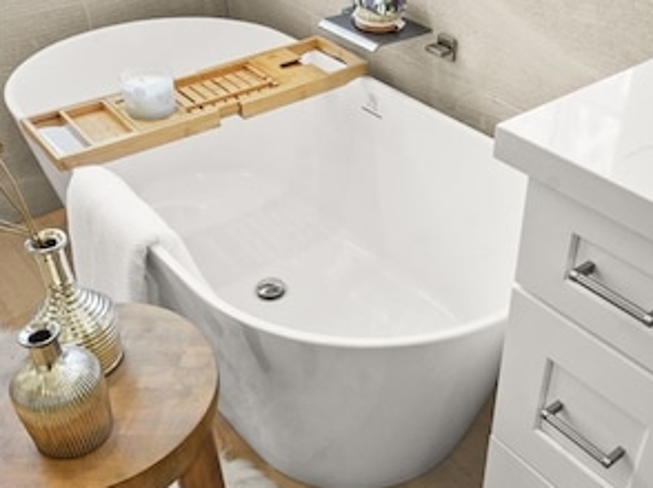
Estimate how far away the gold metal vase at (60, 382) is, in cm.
93.3
